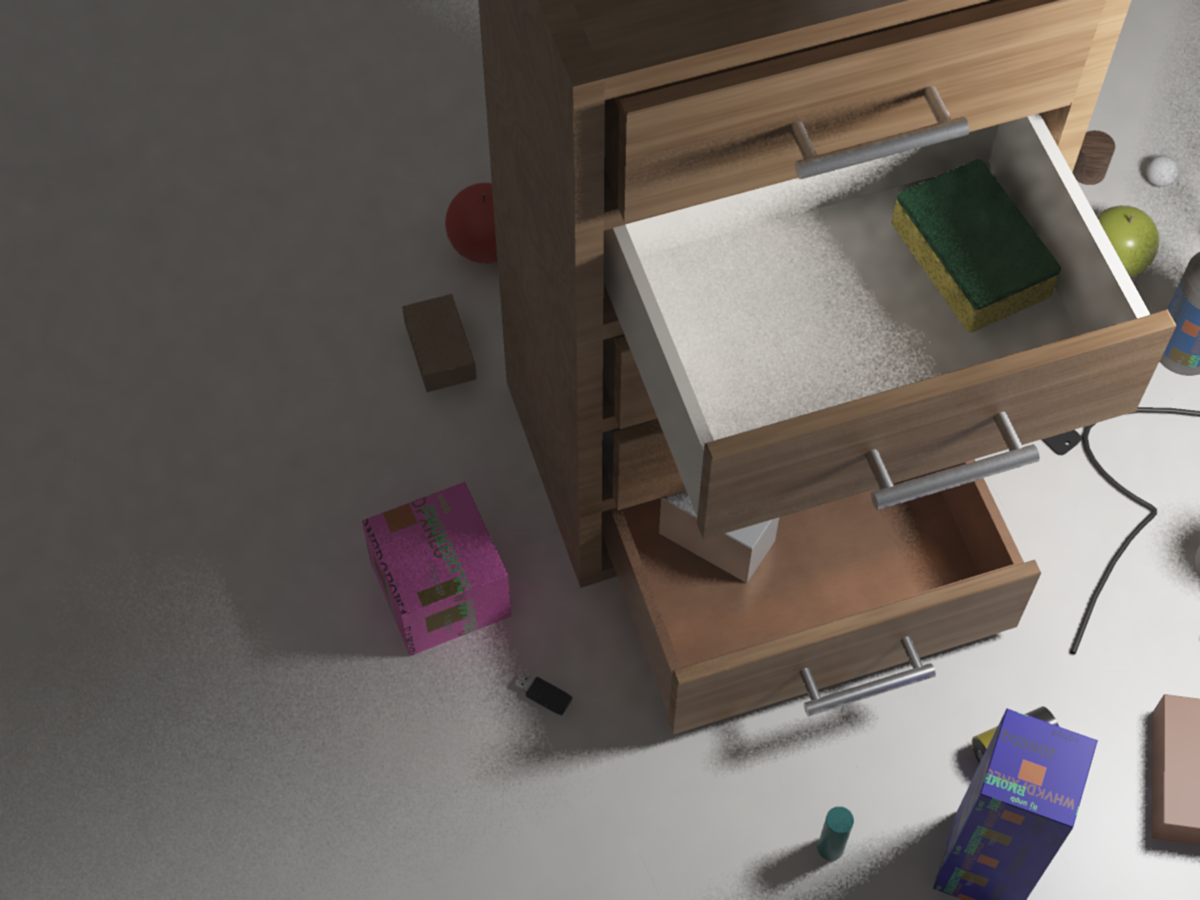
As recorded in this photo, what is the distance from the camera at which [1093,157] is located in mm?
1787

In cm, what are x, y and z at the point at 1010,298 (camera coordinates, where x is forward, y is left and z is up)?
(126.6, -25.9, 9.6)

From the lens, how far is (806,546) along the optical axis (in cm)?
161.8

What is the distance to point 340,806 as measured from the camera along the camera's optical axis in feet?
5.028

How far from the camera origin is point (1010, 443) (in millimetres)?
1184

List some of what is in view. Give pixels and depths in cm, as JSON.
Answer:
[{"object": "ball", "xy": [1162, 171], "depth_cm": 179.6}]

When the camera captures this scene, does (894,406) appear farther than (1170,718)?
No

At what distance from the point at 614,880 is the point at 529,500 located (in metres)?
0.329

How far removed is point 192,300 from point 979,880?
829mm

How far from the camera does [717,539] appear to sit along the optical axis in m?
1.569

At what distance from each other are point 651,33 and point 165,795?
2.478 feet

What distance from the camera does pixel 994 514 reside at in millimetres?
1542

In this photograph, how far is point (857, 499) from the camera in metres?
1.639

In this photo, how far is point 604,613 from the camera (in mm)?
1611

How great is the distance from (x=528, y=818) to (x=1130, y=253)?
70.9 centimetres

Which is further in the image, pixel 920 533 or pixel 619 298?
pixel 920 533

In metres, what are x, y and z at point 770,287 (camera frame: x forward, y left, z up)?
(1.300, -0.111, 0.105)

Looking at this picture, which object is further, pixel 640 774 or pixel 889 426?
pixel 640 774
